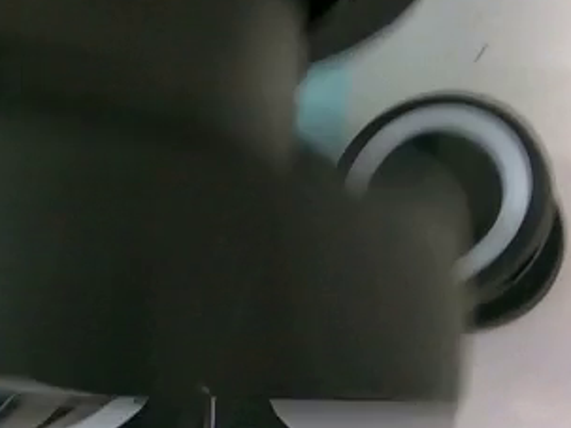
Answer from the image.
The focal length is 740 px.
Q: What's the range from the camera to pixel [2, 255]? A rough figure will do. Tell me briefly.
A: It's roughly 66 mm from the lens.
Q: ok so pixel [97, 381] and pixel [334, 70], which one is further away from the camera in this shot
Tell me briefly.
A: Looks like pixel [334, 70].
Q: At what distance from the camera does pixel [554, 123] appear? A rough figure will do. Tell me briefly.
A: Looks like 218 mm.
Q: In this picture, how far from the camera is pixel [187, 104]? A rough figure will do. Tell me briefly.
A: Maybe 79 mm.
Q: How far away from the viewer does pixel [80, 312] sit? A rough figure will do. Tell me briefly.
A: The camera is 68 mm from pixel [80, 312].
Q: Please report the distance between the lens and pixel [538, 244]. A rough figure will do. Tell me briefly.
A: It's roughly 184 mm from the lens.
